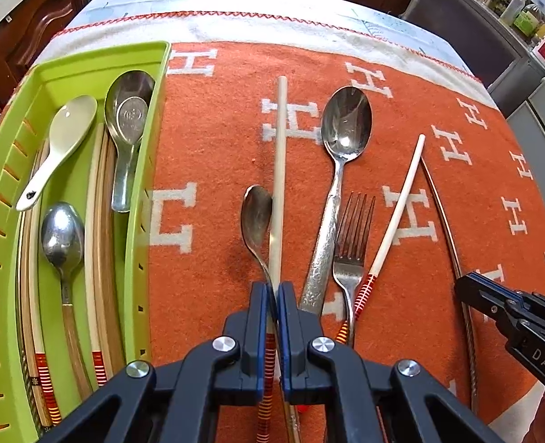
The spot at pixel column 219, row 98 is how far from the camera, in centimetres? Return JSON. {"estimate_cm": 19.5}
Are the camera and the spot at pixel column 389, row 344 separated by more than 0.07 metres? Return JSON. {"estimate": true}
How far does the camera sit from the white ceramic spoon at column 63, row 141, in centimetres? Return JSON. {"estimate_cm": 14.3}
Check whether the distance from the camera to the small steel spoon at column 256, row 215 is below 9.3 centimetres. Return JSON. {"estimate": false}
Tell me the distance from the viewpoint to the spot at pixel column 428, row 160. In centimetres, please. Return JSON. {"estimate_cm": 21.5}
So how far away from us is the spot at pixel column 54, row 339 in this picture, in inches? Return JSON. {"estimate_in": 4.3}
